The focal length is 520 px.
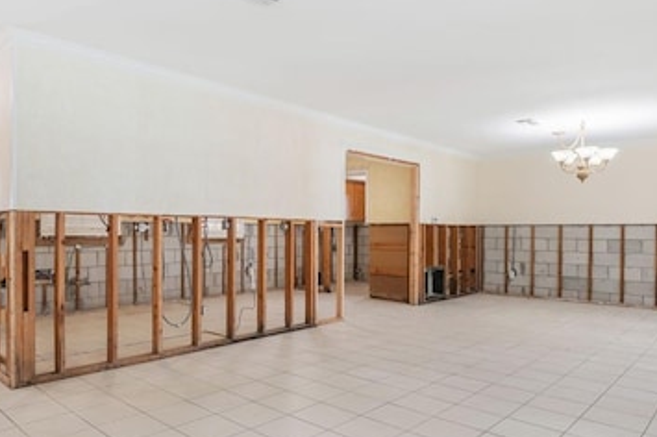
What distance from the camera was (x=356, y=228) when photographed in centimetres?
1425

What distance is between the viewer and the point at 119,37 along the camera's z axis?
4118mm

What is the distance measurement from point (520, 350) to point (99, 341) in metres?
4.62

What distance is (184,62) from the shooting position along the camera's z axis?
4.74m

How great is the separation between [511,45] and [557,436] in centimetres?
307

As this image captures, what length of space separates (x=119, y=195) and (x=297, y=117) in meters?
2.78

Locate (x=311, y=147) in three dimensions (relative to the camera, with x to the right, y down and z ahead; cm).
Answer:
(-26, -93, 690)

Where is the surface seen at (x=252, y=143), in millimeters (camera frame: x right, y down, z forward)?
(-907, -861, 5990)

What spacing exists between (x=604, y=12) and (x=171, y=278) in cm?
714

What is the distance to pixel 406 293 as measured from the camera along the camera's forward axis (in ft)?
31.6

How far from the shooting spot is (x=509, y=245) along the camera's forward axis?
36.7 ft

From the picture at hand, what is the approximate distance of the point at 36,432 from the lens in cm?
303

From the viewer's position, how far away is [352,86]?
226 inches

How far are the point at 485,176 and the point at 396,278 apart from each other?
333cm

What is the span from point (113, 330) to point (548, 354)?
14.6 ft

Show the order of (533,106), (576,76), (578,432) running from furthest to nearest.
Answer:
1. (533,106)
2. (576,76)
3. (578,432)

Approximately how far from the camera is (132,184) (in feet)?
15.3

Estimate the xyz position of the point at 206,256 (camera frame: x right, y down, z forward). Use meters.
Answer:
(-2.30, 0.71, 9.42)

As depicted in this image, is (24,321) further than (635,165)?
No

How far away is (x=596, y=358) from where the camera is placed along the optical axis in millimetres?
5666

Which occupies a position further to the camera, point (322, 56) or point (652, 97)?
point (652, 97)

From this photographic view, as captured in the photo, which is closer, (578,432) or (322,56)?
(578,432)

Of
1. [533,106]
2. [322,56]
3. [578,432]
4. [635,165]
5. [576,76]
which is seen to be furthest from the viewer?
[635,165]
